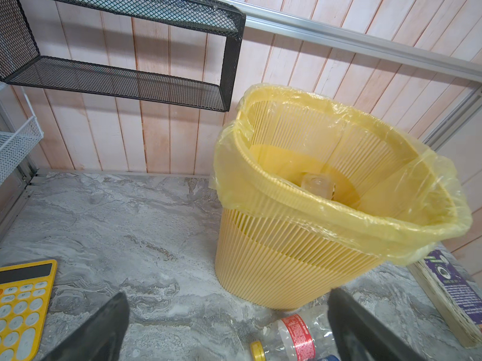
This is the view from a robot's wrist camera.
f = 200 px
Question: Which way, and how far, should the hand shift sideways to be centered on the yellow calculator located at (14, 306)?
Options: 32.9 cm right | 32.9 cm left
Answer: 32.9 cm left

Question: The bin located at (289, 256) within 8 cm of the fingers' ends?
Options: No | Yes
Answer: No

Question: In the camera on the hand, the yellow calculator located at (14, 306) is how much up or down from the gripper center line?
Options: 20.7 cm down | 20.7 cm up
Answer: 20.7 cm down

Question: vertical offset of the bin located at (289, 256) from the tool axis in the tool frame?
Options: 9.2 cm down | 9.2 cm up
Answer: 9.2 cm down

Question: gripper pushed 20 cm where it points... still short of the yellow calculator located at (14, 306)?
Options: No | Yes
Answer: No

